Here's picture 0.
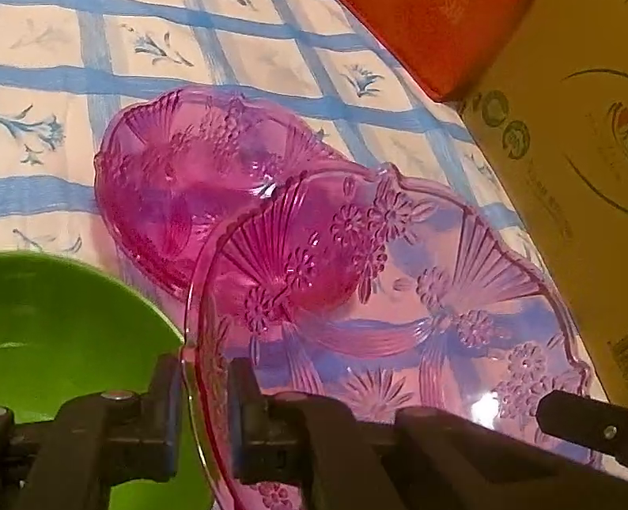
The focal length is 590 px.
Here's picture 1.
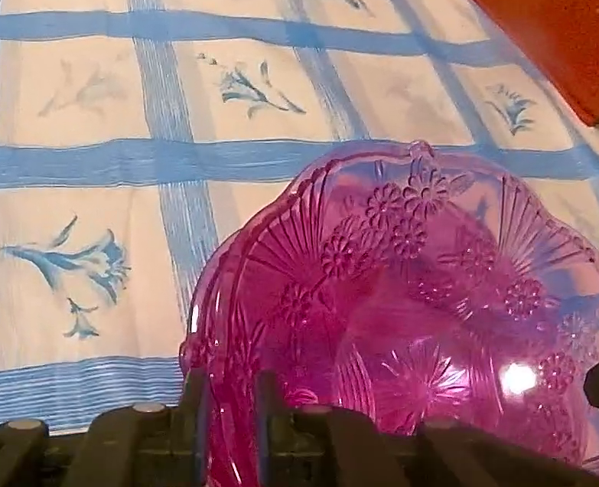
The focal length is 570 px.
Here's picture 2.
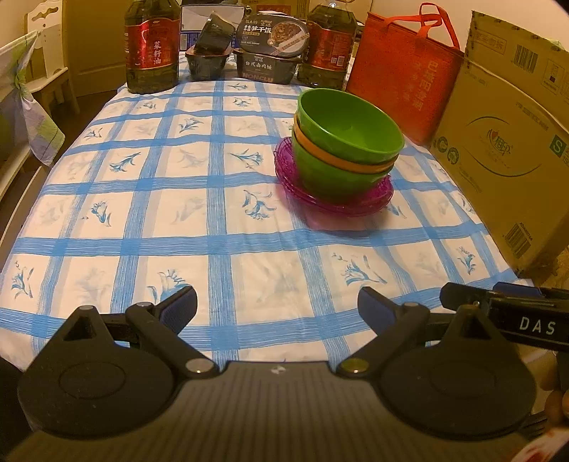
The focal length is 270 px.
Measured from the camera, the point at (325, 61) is 26.7 inches away.
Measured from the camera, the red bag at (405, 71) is 21.6 inches away.
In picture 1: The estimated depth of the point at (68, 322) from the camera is 9.0 inches.
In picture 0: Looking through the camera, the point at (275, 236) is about 8.3 inches away.
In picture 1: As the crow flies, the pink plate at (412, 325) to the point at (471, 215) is 2.2 inches.
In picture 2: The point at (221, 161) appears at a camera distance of 16.8 inches.
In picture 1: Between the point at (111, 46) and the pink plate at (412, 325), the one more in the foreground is the pink plate at (412, 325).
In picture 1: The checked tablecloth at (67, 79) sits 11.9 inches from the camera.
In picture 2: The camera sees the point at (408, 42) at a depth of 19.6 inches.
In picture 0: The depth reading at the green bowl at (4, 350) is 9.8 inches.
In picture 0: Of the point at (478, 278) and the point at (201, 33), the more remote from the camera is the point at (201, 33).
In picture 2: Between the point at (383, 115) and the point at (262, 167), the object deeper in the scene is the point at (262, 167).
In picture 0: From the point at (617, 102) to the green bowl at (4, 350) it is 20.7 inches.
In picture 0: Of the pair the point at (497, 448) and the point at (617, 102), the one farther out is the point at (617, 102).
